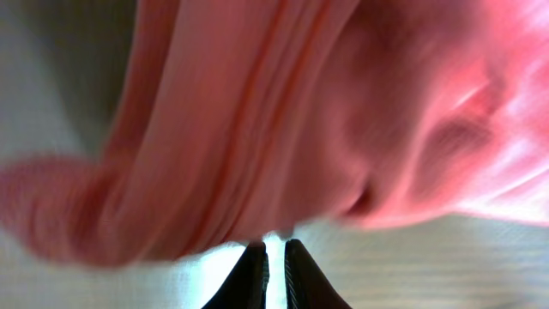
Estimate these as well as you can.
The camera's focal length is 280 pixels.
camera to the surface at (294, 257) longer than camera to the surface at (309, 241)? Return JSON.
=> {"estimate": false}
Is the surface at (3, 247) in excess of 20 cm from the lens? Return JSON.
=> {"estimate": false}
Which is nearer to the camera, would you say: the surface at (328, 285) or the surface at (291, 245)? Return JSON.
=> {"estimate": "surface at (328, 285)"}
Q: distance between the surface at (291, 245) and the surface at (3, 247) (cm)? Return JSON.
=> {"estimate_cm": 12.6}
